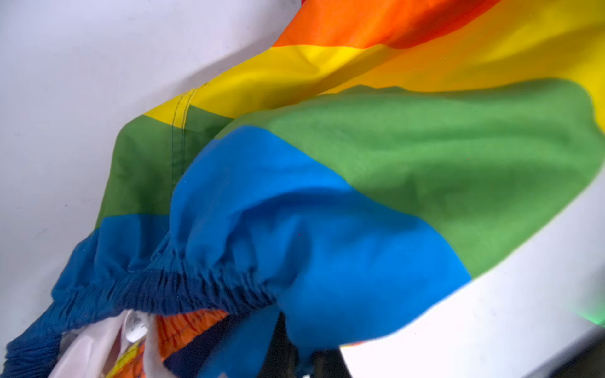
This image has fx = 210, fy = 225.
[request] So how far away from us is the point at [277, 363] in this picture? [mm]
[reply] 61mm
[request] Please determine how far apart the point at [115, 89] and the point at [127, 114] are. [mm]
[reply] 28mm
[request] How far is the point at [531, 260] from where the picture was taken? [mm]
[reply] 236mm
[request] Estimate the distance from the camera to the point at [523, 363]. [mm]
[reply] 231mm
[request] Can you tell how far the point at [115, 89] is from the camera? [mm]
[reply] 223mm
